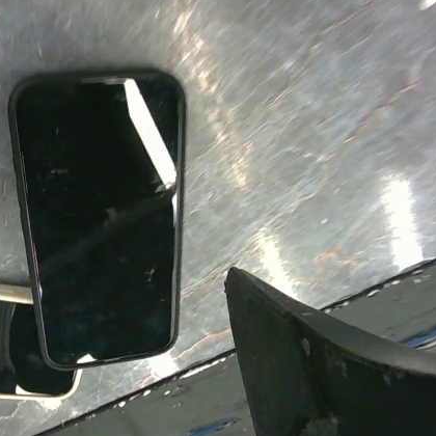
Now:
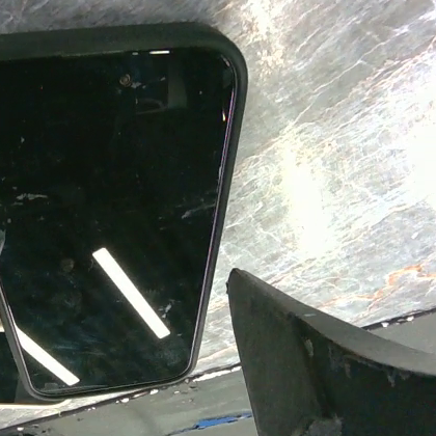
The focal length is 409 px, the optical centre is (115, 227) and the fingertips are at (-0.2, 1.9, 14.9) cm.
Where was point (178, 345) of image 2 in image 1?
[161, 311]
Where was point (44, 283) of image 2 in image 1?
[64, 246]
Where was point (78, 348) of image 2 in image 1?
[85, 310]
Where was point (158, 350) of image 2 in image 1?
[147, 317]
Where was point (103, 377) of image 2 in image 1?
[104, 345]
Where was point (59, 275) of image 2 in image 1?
[74, 237]
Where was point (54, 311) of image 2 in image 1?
[70, 273]
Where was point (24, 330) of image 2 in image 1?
[46, 292]
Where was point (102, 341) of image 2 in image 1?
[103, 303]
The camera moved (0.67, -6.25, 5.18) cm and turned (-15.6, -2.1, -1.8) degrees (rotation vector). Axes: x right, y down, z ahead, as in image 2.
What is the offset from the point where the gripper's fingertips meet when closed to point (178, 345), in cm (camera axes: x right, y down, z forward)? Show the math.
Match in image 1: (161, 311)
Lens distortion: small
Without the rotation = (161, 311) rotated by (15.6, 2.1, 1.8) degrees = (174, 200)
Shift in y = 200 - 345 = -145 px
Pixels from centre = 200 - 227 = -27 px
Depth = (focal length * move down - pixels from centre * move ahead) / shift = (409 * (-6.25) - (-27) * 5.18) / (-145) = (-2556.25 - (-139.86)) / (-145) = -2416.39 / (-145) = 16.7 cm
Right of the camera = (x - centre x) * depth / focal length = (178 - 115) * 16.7 / 409 = 2.6 cm
Down from the camera = (y - centre y) * depth / focal length = (345 - 227) * 16.7 / 409 = 4.8 cm
Offset = (right, down, depth) - fingertips = (2.6, 4.8, 16.7) - (-0.2, 1.9, 14.9) = (2.8, 2.9, 1.8) cm
Between the fingers? no
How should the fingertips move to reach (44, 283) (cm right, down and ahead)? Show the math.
Match in image 1: (64, 246)
Lens distortion: small
Without the rotation = (64, 246) rotated by (15.6, 2.1, 1.8) degrees = (79, 132)
Shift in y = 132 - 283 = -151 px
Pixels from centre = 132 - 227 = -95 px
Depth = (focal length * move down - pixels from centre * move ahead) / shift = (409 * (-6.25) - (-95) * 5.18) / (-151) = (-2556.25 - (-492.1)) / (-151) = -2064.15 / (-151) = 13.7 cm
Right of the camera = (x - centre x) * depth / focal length = (44 - 115) * 13.7 / 409 = -2.4 cm
Down from the camera = (y - centre y) * depth / focal length = (283 - 227) * 13.7 / 409 = 1.9 cm
Offset = (right, down, depth) - fingertips = (-2.4, 1.9, 13.7) - (-0.2, 1.9, 14.9) = (-2.2, 0.0, -1.2) cm
Between the fingers? maybe
